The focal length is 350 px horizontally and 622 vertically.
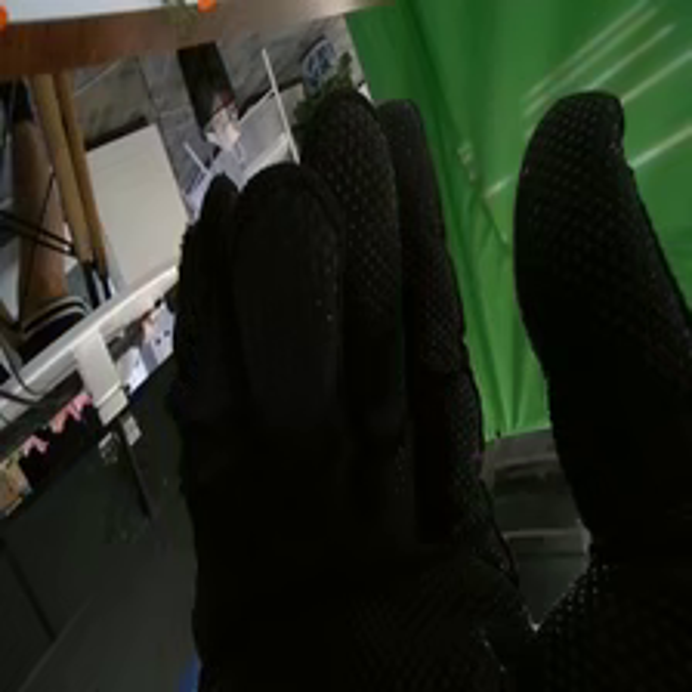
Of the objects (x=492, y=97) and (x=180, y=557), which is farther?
(x=492, y=97)

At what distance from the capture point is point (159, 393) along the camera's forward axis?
0.808 m

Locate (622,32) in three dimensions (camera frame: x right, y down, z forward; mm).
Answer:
(846, -542, 1072)

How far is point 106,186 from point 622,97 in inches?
93.73

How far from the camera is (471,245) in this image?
1.436 metres

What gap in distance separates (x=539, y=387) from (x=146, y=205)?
2156 mm

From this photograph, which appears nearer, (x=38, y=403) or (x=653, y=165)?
(x=38, y=403)

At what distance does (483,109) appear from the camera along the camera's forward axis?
1.302 metres

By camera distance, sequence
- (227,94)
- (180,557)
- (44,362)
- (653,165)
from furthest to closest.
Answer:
(227,94)
(653,165)
(180,557)
(44,362)

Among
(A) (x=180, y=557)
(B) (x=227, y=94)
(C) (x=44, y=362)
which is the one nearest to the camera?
(C) (x=44, y=362)

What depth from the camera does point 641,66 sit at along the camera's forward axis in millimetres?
1074

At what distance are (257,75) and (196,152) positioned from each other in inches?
24.22

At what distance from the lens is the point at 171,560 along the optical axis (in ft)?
2.566

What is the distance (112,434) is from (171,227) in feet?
5.337

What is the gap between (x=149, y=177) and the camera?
6.865ft

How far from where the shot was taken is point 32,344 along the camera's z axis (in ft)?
2.897

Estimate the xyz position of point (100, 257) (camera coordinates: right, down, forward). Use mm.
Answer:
(-535, -103, 744)

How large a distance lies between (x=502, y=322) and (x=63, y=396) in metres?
1.436

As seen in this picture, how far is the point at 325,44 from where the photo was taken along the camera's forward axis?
2.891m

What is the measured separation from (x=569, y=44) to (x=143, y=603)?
1.504 m

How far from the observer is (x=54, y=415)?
73.3 centimetres

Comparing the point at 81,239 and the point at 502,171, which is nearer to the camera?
the point at 81,239

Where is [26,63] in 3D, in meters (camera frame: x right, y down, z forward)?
(-0.154, -0.075, 0.165)
